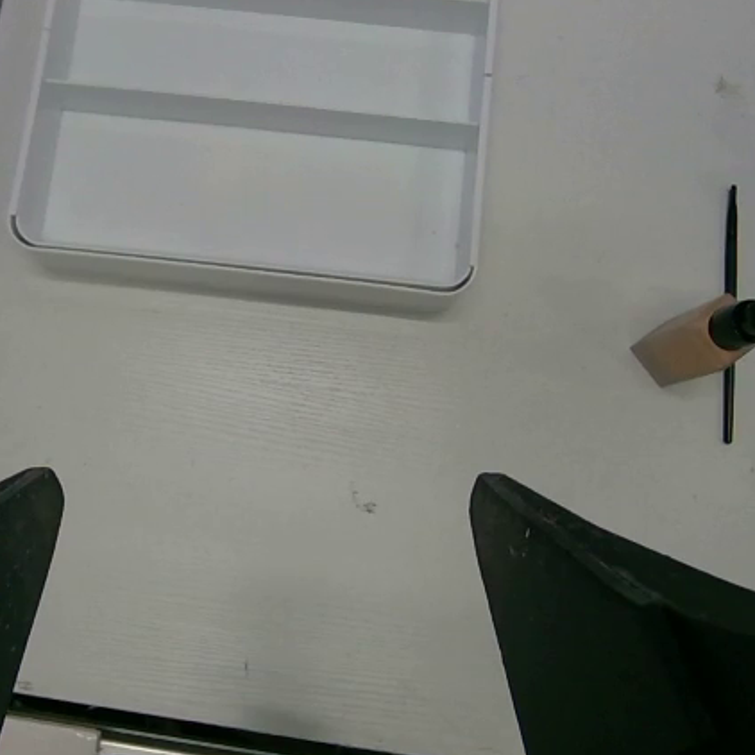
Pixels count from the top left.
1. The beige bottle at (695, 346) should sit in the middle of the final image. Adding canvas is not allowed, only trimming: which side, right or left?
Left
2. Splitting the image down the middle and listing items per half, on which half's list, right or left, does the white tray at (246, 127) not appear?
Right
